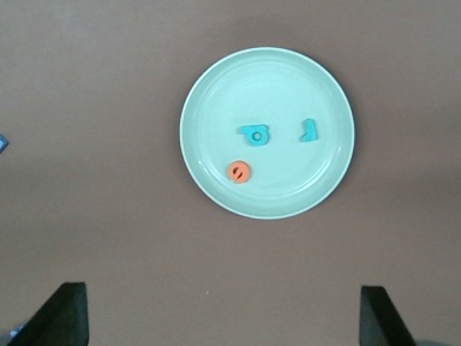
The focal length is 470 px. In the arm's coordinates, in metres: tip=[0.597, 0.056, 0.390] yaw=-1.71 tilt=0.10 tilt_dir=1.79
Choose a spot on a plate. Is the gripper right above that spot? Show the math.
Plate: pixel (264, 109)
Spot straight below the gripper: (276, 128)
Error right in the picture ≈ -0.014 m
Error up in the picture ≈ 0.021 m
Picture right, in the arm's axes = (cos(yaw), sin(yaw)) = (cos(-1.71), sin(-1.71)) = (-0.139, -0.990)
Picture up, in the arm's axes = (-sin(yaw), cos(yaw)) = (0.990, -0.139)
Move = error right × picture right + error up × picture up = -0.014 × (-0.139, -0.990) + 0.021 × (0.990, -0.139) = (0.023, 0.011) m
Goal = tip + move = (0.597, 0.056) + (0.023, 0.011) = (0.620, 0.067) m
Length of the move = √(0.023² + 0.011²) = 0.025 m
Lined up (within 0.02 m)? 0.025 ≥ 0.02, so no
